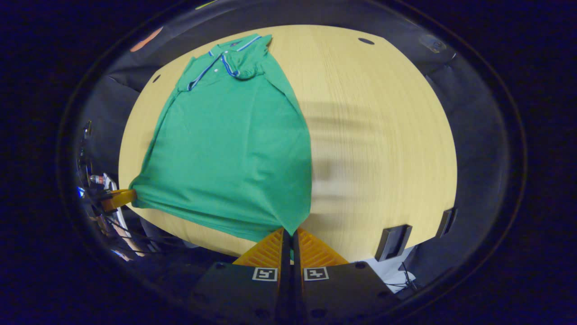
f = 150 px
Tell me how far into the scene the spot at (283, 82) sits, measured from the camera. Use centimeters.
21.3cm.
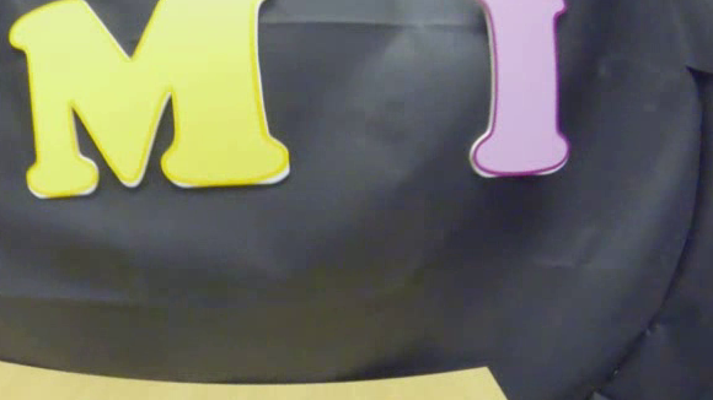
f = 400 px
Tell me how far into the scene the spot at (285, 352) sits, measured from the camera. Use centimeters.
52.5cm.
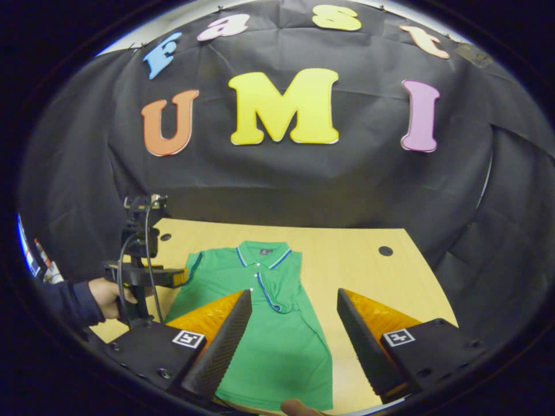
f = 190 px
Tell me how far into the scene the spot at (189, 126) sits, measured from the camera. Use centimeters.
58.4cm.
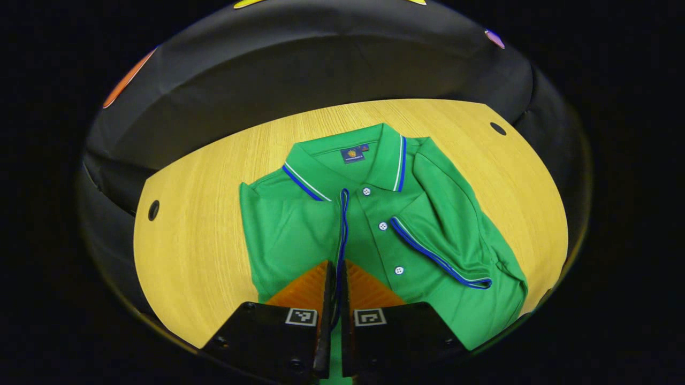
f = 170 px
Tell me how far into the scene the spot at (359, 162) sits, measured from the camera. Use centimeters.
22.9cm.
